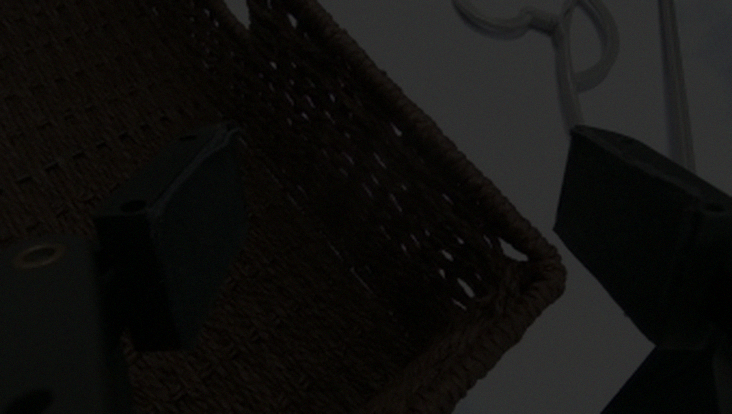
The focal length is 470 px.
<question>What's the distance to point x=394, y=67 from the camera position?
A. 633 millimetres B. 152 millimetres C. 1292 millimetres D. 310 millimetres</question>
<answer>D. 310 millimetres</answer>
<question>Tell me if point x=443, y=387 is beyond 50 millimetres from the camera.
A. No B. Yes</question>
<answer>B. Yes</answer>
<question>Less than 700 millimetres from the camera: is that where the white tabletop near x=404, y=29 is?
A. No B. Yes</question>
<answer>B. Yes</answer>
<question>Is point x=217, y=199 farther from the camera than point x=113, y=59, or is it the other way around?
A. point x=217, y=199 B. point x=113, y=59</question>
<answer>B. point x=113, y=59</answer>
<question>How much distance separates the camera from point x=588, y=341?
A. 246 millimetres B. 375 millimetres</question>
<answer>A. 246 millimetres</answer>
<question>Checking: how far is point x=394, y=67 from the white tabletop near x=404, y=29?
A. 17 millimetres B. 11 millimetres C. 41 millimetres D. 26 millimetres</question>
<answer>C. 41 millimetres</answer>
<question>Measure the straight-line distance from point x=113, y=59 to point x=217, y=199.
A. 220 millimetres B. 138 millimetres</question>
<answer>A. 220 millimetres</answer>
